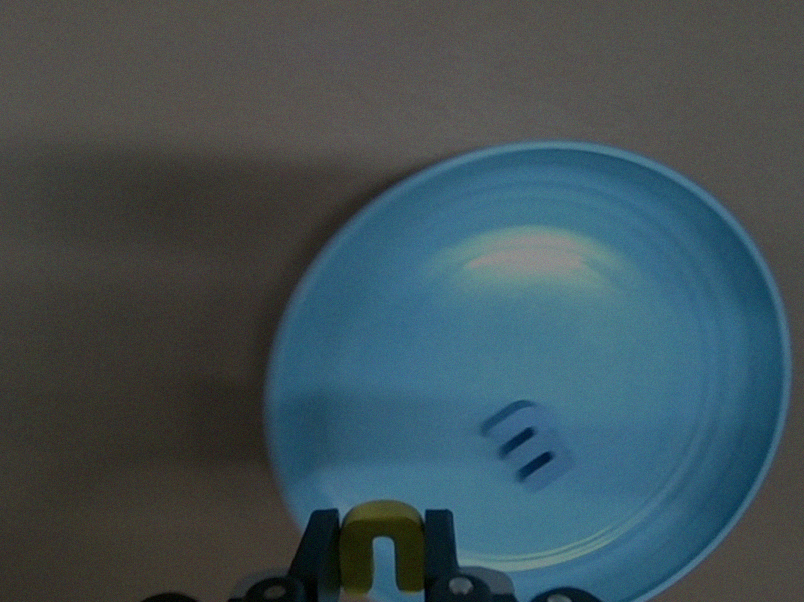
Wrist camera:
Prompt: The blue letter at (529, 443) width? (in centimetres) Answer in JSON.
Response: {"estimate_cm": 3}

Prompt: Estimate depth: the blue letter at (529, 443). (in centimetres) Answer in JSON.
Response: {"estimate_cm": 24}

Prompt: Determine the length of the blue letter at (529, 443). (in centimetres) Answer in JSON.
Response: {"estimate_cm": 4}

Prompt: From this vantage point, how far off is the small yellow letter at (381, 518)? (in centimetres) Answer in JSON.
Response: {"estimate_cm": 15}

